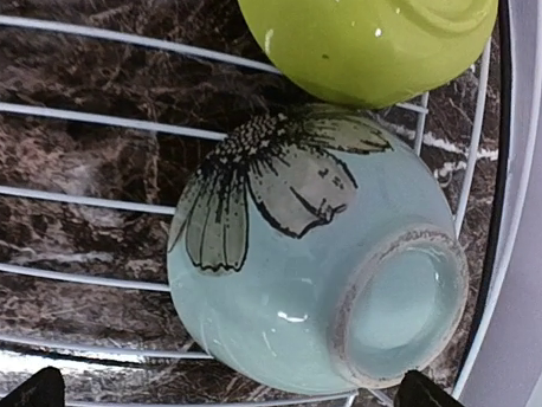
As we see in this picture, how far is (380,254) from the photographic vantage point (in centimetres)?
10.4

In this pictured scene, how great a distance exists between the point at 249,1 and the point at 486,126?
0.571 feet

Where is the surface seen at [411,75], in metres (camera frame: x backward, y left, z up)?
(-0.133, -0.050, 0.045)

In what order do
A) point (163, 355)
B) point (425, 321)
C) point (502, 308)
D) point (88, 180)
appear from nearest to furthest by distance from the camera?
point (425, 321) → point (88, 180) → point (163, 355) → point (502, 308)

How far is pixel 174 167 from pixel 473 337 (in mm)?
247

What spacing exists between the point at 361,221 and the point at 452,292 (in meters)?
0.042

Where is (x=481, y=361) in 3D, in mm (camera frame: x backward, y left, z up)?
(-314, -191, -141)

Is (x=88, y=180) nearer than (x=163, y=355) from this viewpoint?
Yes

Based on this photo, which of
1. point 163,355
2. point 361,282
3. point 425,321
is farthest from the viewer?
point 163,355

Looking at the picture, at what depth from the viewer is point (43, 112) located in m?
0.144

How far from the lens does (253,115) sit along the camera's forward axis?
175 millimetres

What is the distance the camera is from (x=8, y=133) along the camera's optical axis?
0.459ft

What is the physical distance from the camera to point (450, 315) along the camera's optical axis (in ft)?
0.399

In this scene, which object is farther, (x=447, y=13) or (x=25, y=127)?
(x=25, y=127)

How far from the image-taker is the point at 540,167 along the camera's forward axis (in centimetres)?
27.4

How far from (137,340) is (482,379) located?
30.5 centimetres

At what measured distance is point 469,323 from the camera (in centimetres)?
26.1

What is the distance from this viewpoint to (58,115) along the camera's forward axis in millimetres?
146

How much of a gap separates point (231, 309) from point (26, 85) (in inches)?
4.70

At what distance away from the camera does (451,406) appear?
7.6cm

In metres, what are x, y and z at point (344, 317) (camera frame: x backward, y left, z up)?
(-0.103, -0.020, -0.030)

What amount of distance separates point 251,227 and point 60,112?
95mm

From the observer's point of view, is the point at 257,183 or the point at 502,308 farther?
the point at 502,308
